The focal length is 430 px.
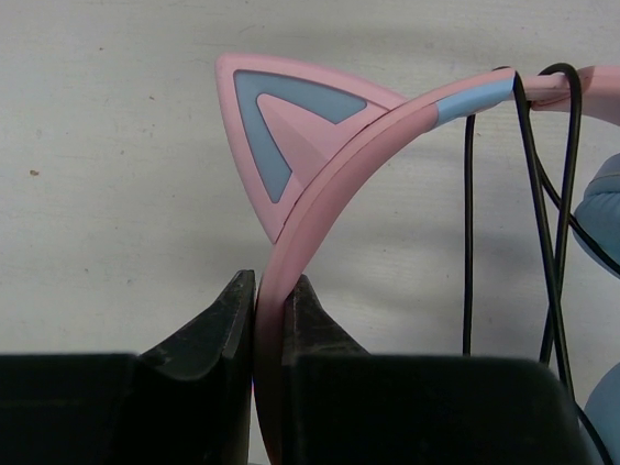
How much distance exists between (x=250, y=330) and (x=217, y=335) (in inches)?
1.09

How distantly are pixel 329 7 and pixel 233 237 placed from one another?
6.32 inches

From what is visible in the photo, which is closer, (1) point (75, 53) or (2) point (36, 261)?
(1) point (75, 53)

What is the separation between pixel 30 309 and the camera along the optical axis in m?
0.321

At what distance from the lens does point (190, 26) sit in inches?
10.87

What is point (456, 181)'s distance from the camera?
27.9 centimetres

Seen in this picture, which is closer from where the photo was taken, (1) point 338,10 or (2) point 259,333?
(2) point 259,333

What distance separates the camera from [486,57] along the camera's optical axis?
10.43 inches

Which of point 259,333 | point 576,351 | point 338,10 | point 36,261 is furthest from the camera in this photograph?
point 36,261

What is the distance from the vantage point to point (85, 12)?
0.280 meters

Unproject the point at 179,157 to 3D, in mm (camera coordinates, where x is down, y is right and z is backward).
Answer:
(-51, -89, -291)

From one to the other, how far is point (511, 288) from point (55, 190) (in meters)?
0.324

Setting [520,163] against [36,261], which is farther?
[36,261]

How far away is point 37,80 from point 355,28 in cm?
22.0

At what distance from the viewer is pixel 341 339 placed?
8.9 centimetres

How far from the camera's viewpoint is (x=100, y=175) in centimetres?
29.8

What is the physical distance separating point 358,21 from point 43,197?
251mm

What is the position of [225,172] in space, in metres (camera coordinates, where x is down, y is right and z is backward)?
(-0.041, -0.057, -0.290)

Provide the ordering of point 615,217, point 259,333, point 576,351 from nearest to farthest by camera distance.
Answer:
point 259,333, point 615,217, point 576,351

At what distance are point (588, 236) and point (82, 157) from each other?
0.300 meters

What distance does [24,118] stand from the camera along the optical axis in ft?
0.971

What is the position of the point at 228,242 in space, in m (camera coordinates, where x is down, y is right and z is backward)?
(0.007, -0.057, -0.299)

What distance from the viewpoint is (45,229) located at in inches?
12.16
